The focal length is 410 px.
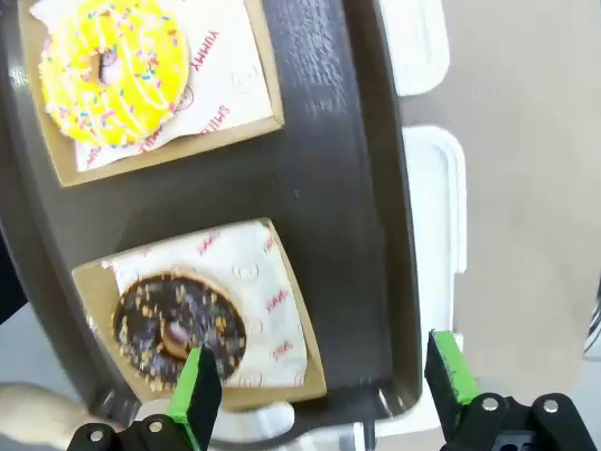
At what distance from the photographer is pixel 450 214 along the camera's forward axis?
450 millimetres

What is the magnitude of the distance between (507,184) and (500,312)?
0.185m

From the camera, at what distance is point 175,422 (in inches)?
3.85

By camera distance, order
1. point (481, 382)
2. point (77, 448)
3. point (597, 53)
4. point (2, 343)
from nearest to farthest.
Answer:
point (77, 448) < point (597, 53) < point (481, 382) < point (2, 343)

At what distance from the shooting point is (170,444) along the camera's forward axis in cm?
8.6

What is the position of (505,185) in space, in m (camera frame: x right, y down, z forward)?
(0.253, -0.050, 0.457)

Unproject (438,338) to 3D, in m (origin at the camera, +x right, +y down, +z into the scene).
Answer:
(0.048, 0.039, 0.132)

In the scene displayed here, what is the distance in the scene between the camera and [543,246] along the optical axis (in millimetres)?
482

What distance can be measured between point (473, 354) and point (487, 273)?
133mm

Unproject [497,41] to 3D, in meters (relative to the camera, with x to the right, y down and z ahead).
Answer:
(0.230, -0.213, 0.400)

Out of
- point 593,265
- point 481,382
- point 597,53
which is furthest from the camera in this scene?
point 481,382

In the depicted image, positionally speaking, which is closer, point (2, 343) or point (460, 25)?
point (460, 25)

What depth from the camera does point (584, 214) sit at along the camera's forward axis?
46.4 centimetres

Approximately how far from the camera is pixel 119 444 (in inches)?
3.49

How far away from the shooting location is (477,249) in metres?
0.487

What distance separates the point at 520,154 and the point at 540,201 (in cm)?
7.0

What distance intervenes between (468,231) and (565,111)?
20.4 cm

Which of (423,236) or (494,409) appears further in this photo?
(423,236)

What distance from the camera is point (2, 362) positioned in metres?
1.830

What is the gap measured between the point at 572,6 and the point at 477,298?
16.15 inches

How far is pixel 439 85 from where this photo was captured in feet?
1.384

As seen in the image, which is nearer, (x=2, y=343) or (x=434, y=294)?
(x=434, y=294)

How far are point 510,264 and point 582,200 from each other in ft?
0.451
